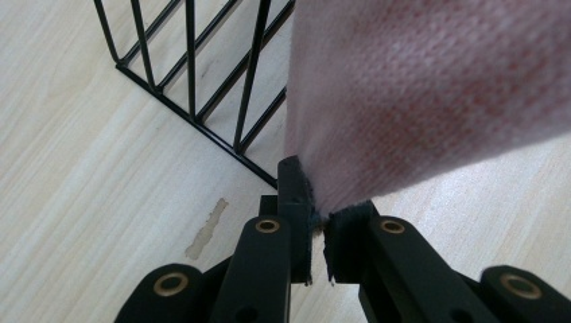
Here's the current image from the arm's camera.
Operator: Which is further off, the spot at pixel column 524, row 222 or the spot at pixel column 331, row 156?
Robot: The spot at pixel column 524, row 222, it's more distant.
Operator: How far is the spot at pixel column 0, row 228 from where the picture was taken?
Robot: Maybe 17.8 cm.
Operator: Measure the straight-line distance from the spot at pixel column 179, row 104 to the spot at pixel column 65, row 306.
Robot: Close to 13.7 cm.
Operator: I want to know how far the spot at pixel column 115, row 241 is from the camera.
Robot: Close to 17.4 cm.
